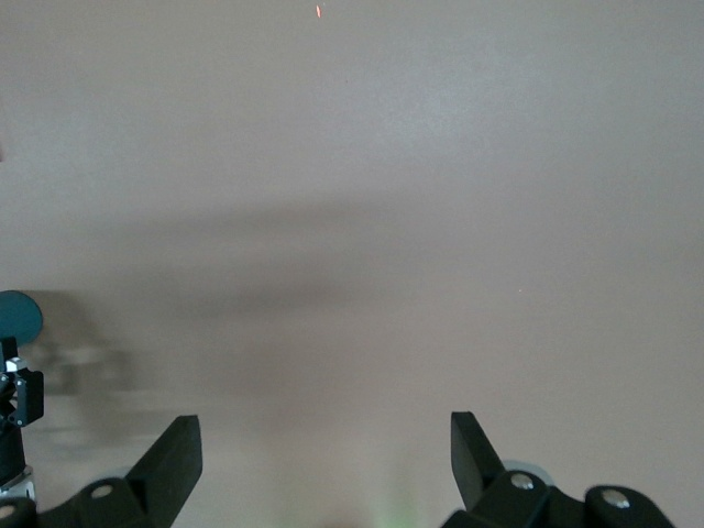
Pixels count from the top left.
Q1. How far away from the viewer does the cup at pixel [17, 314] sit?
A: 52.5 cm B: 95.3 cm C: 173.0 cm D: 29.0 cm
A1. A

Q2. Between point [413, 36] and the cup at pixel [17, 314], what's the distance?
A: 213.1 cm B: 89.9 cm C: 138.4 cm D: 58.4 cm
A2. D

Q3. what depth is point [52, 117] at
A: 96.3 cm B: 50.9 cm
A3. B

Q4. Range to point [20, 396]?
A: 94.8 cm B: 42.4 cm C: 63.4 cm D: 28.4 cm
A4. B

Q5. I'd like the distance from the camera to point [20, 32].
A: 48.7 cm B: 23.5 cm
A5. A

Q6. distance camera point [293, 229]
A: 90.9 cm B: 53.7 cm
A6. B

